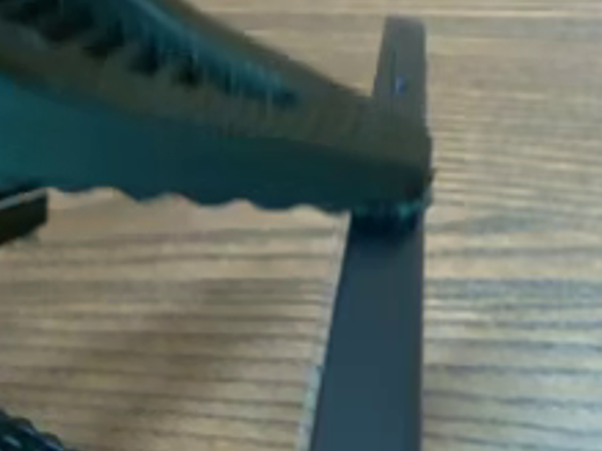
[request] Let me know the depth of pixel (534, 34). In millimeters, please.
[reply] 354
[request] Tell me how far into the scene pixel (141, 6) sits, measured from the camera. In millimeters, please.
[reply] 103
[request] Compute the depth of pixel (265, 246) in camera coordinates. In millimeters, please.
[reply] 323
